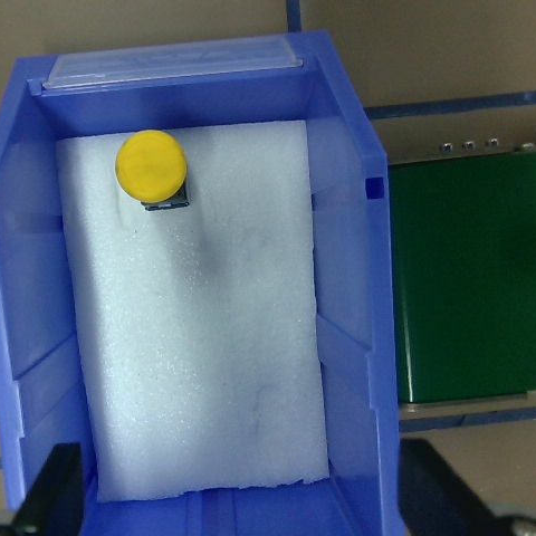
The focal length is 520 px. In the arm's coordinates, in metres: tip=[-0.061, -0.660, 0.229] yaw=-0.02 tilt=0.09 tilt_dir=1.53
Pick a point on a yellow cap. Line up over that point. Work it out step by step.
Yellow cap: pixel (150, 159)
Going straight down, the gripper lands at: (216, 345)
Gap right in the image ≈ -0.035 m
Gap up in the image ≈ 0.114 m
Image right, in the arm's axes = (cos(yaw), sin(yaw)) = (cos(-0.02), sin(-0.02)) = (1.000, -0.020)
Image up, in the arm's axes = (-sin(yaw), cos(yaw)) = (0.020, 1.000)
Move = gap right × image right + gap up × image up = -0.035 × (1.000, -0.020) + 0.114 × (0.020, 1.000) = (-0.033, 0.115) m
Goal = tip + move = (-0.061, -0.660) + (-0.033, 0.115) = (-0.094, -0.545) m
Distance to move = √((-0.033)² + 0.115²) = 0.120 m
Already lined up (within 0.02 m)? 0.120 ≥ 0.02, so no
